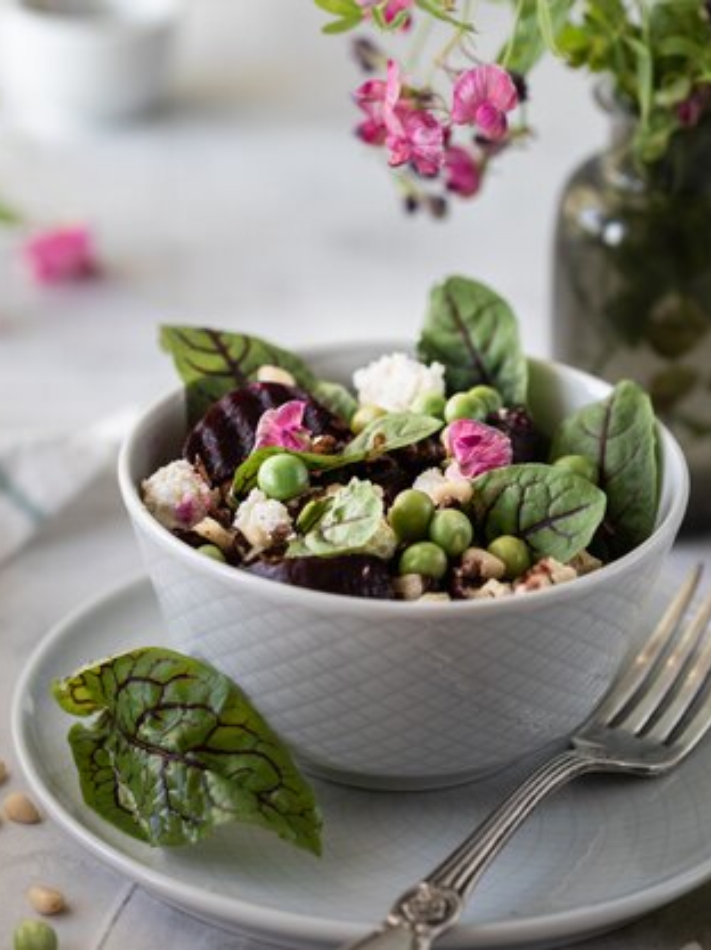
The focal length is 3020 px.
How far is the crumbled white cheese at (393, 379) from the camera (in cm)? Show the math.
Edge pixels: (352, 384), (445, 382)
Physical span ≈ 2.3 cm
Span in pixels = sqrt((445 - 352)^2 + (384 - 382)^2) = 93 px
Distance = focal length * physical span / span in pixels = 3020 * 2.3 / 93 = 74.7 cm
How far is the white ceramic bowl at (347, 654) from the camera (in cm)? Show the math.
Edge pixels: (121, 498), (687, 498)
Physical span ≈ 12.7 cm
Span in pixels = 687 - 121 = 566 px
Distance = focal length * physical span / span in pixels = 3020 * 12.7 / 566 = 67.8 cm
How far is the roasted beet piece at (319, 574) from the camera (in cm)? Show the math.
Edge pixels: (246, 566), (393, 581)
Physical span ≈ 3.3 cm
Span in pixels = sqrt((393 - 246)^2 + (581 - 566)^2) = 148 px
Distance = focal length * physical span / span in pixels = 3020 * 3.3 / 148 = 67.3 cm
